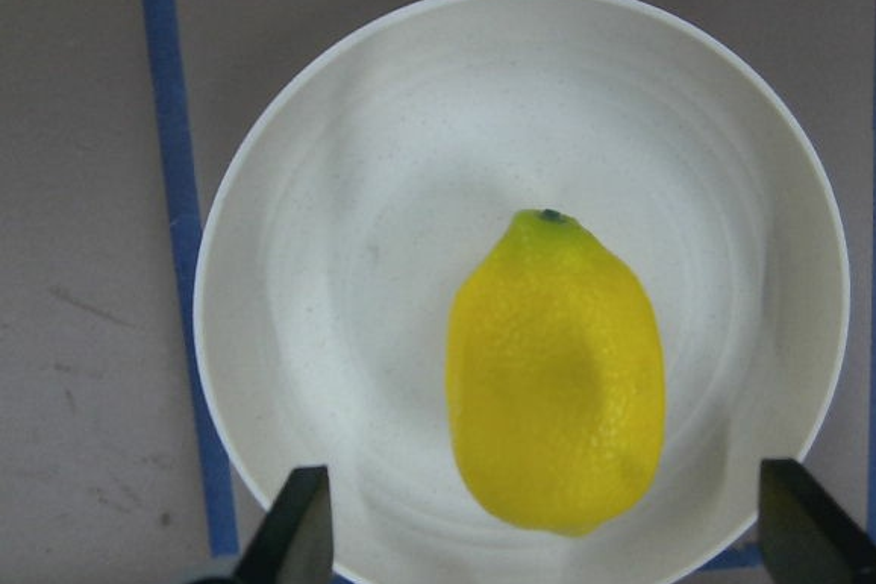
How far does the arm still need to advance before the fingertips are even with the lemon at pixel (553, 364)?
1.8 centimetres.
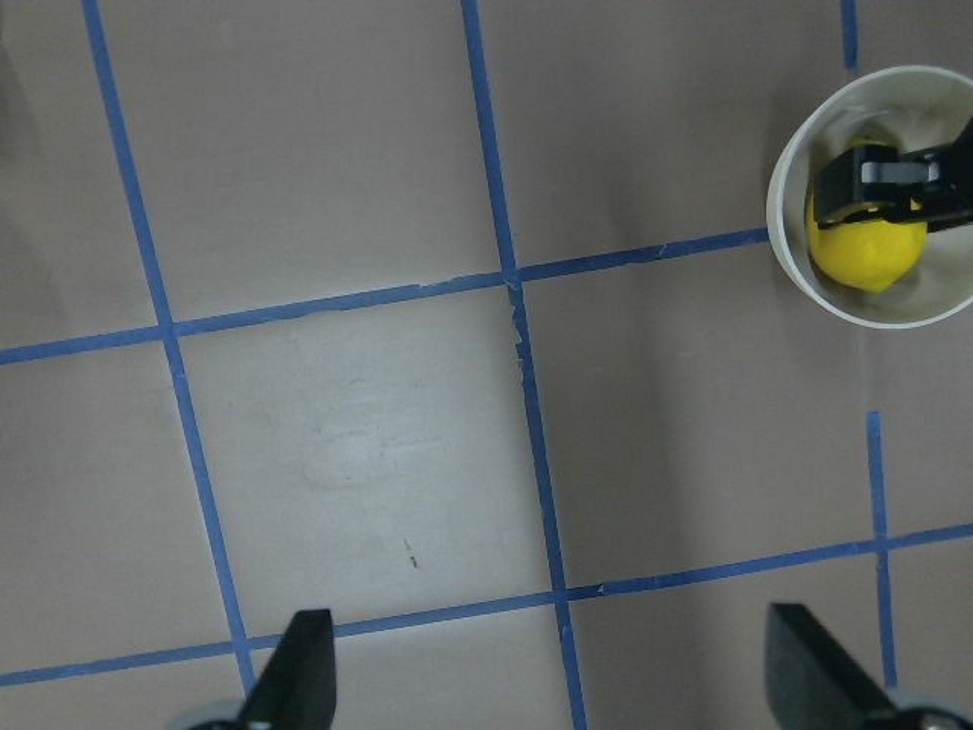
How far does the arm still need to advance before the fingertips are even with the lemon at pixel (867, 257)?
28.6 centimetres.
